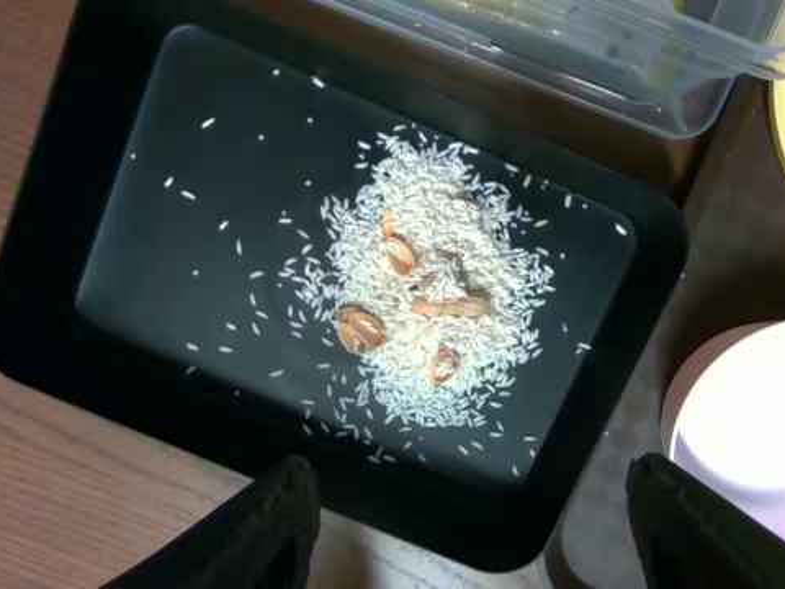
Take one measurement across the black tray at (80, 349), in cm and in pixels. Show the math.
True size ≈ 19.0 cm
Edge pixels: (244, 471), (403, 79)
Size in pixels = √((403 - 244)² + (471 - 79)²) = 423 px
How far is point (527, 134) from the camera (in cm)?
22.3
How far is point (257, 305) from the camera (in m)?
0.267
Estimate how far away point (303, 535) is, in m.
0.090
